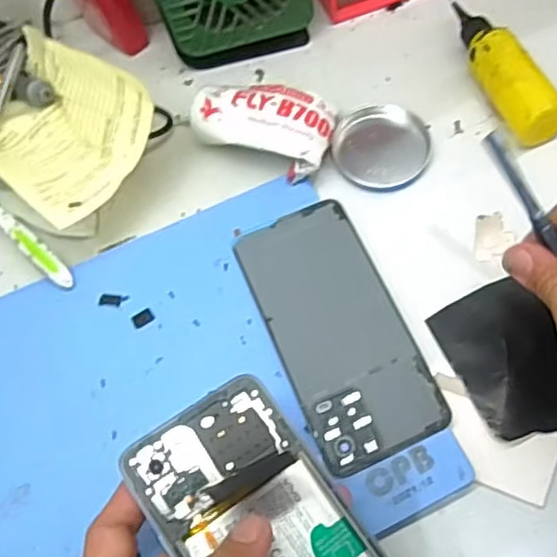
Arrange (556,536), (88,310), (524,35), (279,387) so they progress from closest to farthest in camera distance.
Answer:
(556,536)
(279,387)
(88,310)
(524,35)

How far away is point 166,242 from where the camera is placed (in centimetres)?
42.1

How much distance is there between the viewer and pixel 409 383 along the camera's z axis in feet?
1.128

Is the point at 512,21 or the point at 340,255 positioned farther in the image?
the point at 512,21

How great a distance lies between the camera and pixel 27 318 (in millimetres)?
406

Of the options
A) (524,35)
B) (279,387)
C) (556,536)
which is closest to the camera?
(556,536)

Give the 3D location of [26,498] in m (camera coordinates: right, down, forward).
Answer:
(-0.129, 0.117, 0.355)

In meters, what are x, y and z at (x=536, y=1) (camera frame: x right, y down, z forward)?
(0.197, -0.209, 0.472)

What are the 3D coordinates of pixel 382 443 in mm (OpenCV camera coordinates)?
(57, 88, 333)

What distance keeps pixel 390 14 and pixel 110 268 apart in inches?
10.91

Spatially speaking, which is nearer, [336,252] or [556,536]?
[556,536]

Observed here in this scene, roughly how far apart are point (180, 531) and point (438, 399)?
14.6cm

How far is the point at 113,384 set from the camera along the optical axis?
0.377 m

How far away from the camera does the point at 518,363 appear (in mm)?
348

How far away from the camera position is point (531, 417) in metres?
0.332

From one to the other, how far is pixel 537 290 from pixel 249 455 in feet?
0.532

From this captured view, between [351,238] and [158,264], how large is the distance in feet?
0.393

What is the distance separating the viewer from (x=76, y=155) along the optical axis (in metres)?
0.419

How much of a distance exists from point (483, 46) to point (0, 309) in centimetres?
34.7

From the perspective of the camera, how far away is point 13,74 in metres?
0.461

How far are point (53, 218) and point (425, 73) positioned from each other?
0.265 metres

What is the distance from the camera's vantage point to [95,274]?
41.4 cm

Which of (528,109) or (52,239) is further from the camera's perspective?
(52,239)
